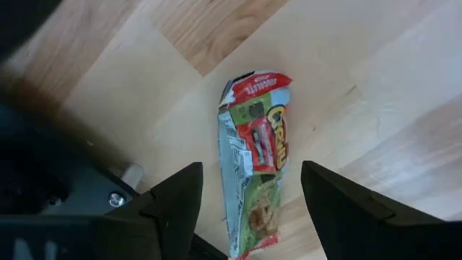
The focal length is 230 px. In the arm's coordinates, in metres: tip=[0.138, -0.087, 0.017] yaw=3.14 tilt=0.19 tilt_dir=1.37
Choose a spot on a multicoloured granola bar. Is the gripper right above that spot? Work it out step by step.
Multicoloured granola bar: at (254, 160)
Going straight down, the gripper lands at: (253, 160)
Gap right in the image: about 0.000 m
Gap up in the image: about 0.000 m
Image right, in the arm's axes = (cos(yaw), sin(yaw)) = (cos(3.14), sin(3.14)) = (-1.000, 0.002)
Image up, in the arm's axes = (-sin(yaw), cos(yaw)) = (-0.002, -1.000)
Move = gap right * image right + gap up * image up = 0.000 * (-1.000, 0.002) + 0.000 * (-0.002, -1.000) = (0.000, 0.000) m
Goal = tip + move = (0.138, -0.087) + (0.000, 0.000) = (0.138, -0.087) m
Distance to move = sqrt(0.000^2 + 0.000^2) = 0.000 m
Lined up (within 0.02 m)? 0.000 < 0.02, so yes
